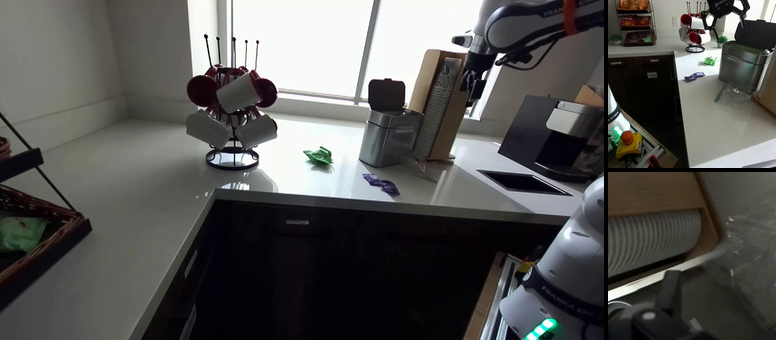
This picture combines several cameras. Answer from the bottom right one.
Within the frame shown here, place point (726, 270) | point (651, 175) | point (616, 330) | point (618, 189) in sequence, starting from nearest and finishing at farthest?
point (616, 330)
point (618, 189)
point (651, 175)
point (726, 270)

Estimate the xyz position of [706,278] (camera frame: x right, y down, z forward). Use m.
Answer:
(0.022, 0.033, 0.497)

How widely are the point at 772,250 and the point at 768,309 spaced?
0.083 meters

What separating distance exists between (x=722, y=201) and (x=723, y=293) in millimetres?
133

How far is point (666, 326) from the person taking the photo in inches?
4.33

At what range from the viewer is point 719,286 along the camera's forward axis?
49.6cm

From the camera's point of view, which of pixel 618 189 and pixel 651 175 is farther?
pixel 651 175

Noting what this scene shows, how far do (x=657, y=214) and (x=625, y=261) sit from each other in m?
0.069

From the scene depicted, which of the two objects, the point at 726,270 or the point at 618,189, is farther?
the point at 726,270

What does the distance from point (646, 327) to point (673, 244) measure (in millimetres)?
314

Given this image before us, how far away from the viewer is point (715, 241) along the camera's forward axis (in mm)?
484

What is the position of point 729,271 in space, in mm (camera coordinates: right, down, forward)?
(56, 23, 499)

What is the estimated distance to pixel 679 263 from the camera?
484 millimetres

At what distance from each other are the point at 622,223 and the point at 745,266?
0.214 m

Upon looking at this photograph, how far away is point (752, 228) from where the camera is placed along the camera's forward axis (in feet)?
1.553

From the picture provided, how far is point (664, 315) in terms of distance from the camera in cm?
11.7

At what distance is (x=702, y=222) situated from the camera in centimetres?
47.6

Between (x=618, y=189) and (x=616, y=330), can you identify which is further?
(x=618, y=189)

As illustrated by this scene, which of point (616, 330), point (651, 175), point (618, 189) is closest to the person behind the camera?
point (616, 330)

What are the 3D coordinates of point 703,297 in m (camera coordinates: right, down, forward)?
(0.015, 0.055, 0.454)

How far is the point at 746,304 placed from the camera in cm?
49.0

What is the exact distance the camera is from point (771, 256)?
465 millimetres

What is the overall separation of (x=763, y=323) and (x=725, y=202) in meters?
0.181
